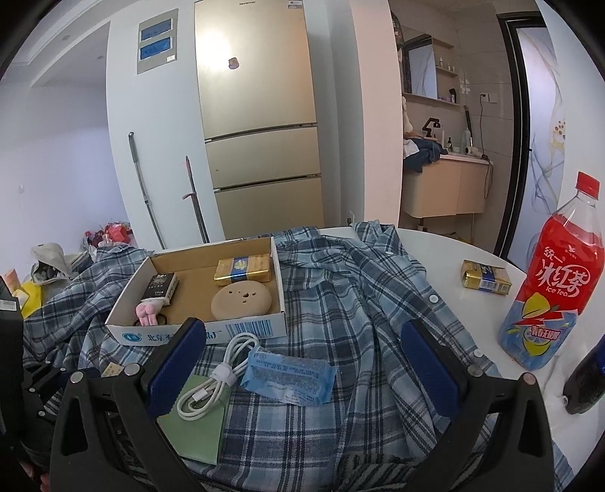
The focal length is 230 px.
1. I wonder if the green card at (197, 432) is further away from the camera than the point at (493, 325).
No.
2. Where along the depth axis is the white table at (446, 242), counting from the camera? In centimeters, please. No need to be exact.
About 42 cm.
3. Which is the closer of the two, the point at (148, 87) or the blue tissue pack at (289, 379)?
It looks like the blue tissue pack at (289, 379) is nearer.
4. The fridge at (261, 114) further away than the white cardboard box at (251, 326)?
Yes.
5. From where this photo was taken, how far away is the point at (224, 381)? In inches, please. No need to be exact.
I'd estimate 7 in.
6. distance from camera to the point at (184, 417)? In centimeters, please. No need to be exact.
I'd estimate 15 cm.
